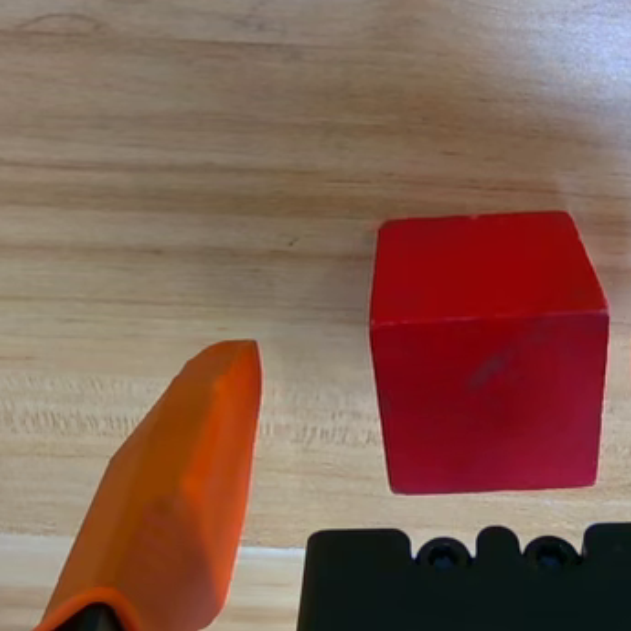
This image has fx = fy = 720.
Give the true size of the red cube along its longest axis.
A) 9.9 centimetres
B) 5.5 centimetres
B

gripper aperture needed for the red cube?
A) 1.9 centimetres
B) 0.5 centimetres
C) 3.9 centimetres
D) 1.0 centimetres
C

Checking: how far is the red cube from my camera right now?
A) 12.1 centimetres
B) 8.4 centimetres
A

